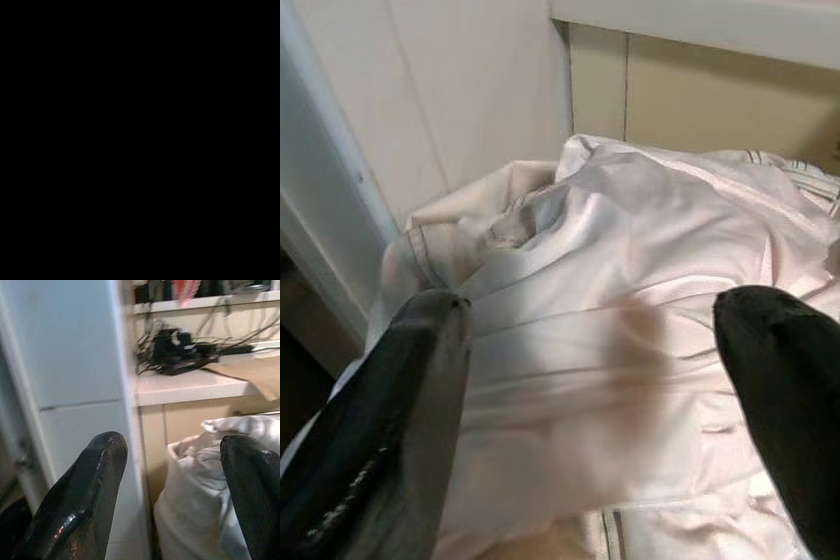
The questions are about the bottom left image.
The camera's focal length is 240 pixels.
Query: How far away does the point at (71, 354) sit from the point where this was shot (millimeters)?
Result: 352 mm
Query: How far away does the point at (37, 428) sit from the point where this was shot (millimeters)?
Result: 390 mm
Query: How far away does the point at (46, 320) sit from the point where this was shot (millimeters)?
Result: 334 mm
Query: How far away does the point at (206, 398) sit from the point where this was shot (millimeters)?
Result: 656 mm
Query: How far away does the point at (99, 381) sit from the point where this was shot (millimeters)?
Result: 371 mm
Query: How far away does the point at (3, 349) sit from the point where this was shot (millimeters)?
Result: 343 mm
